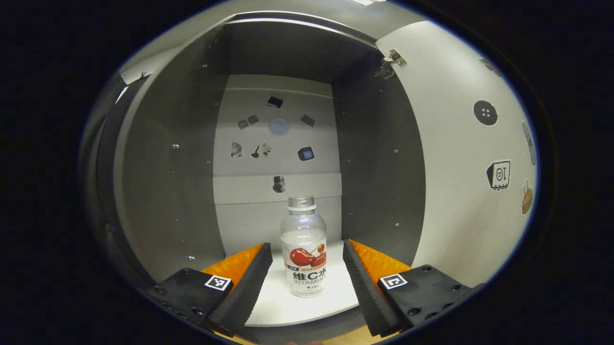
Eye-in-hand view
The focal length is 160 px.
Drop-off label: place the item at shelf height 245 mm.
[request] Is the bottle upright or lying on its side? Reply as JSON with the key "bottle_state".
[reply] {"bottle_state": "upright"}
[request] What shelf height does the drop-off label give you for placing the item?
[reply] The label gives a shelf height of 245 mm.
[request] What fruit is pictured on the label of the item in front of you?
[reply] Red cherries
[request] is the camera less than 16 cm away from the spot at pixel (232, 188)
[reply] no
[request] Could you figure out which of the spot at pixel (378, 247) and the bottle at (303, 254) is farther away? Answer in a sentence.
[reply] Of the spot at pixel (378, 247) and the bottle at (303, 254), the one with the larger depth is the spot at pixel (378, 247).
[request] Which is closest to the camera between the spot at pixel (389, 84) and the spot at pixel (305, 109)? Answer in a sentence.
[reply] In the comparison between the spot at pixel (389, 84) and the spot at pixel (305, 109), the closer to the camera is the spot at pixel (389, 84).
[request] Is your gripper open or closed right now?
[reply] Your gripper is open.
